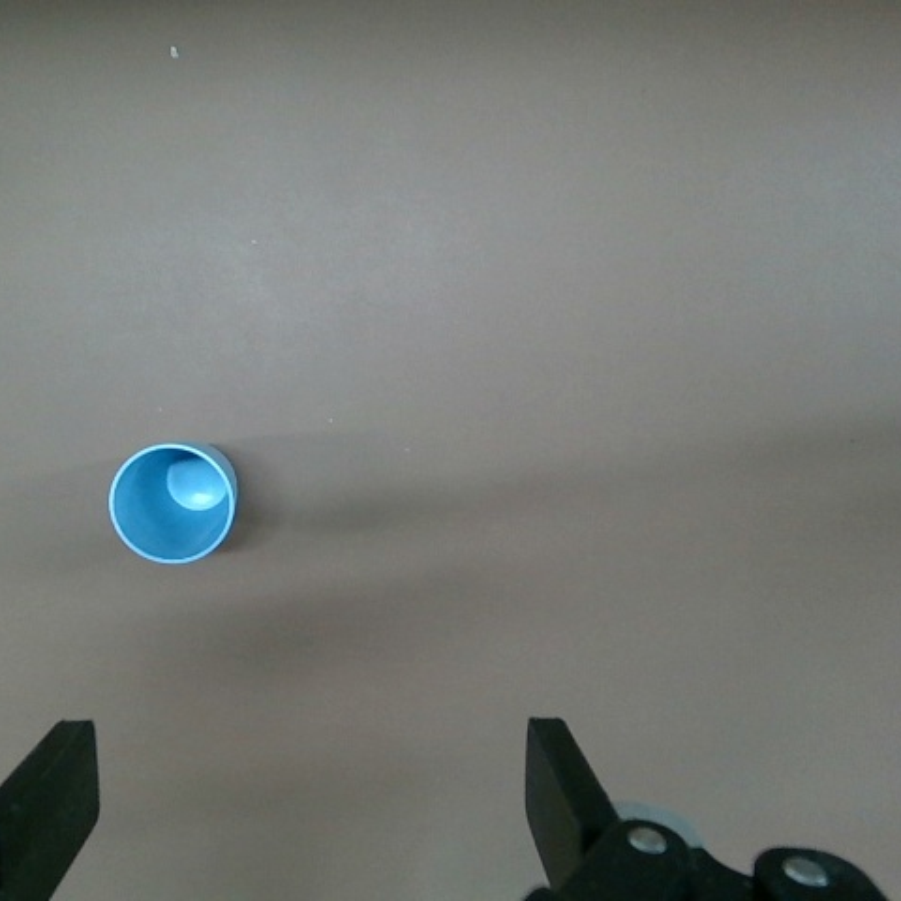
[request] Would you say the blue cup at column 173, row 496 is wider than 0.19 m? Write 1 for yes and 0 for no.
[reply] 0
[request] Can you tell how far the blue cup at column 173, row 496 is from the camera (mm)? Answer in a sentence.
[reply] The distance from the camera to the blue cup at column 173, row 496 is 557 mm.
